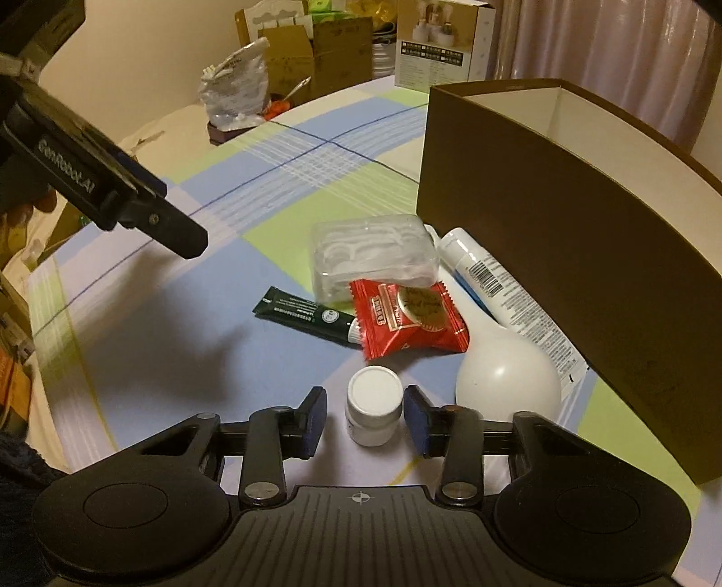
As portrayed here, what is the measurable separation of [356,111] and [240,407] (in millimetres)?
421

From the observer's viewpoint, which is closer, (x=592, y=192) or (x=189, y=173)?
(x=592, y=192)

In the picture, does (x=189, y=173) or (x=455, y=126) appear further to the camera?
(x=189, y=173)

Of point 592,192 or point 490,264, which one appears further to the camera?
point 490,264

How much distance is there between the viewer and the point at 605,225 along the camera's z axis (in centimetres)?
14.1

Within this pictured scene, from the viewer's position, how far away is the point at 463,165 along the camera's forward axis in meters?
0.204

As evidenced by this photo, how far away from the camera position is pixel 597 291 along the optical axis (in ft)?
0.545

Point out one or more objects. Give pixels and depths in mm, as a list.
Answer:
- dark green tube [302, 311]: 207 mm
- white barcode tube [491, 280]: 212 mm
- red packet [406, 316]: 183 mm
- brown box [563, 235]: 169 mm
- small white bottle [374, 401]: 122 mm

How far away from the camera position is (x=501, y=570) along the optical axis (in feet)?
0.119

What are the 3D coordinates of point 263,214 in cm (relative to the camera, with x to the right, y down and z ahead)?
(-8.8, -8.7, 27.9)

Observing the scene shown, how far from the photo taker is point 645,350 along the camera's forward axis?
15.1cm

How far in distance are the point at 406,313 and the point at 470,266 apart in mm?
68

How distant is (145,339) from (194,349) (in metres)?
0.045

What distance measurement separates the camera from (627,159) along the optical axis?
0.261 meters

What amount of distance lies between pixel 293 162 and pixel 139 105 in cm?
139.9

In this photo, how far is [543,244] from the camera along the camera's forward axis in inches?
7.29

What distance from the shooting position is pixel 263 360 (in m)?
0.197

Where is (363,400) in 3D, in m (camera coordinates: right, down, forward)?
(0.000, 0.032, 0.123)
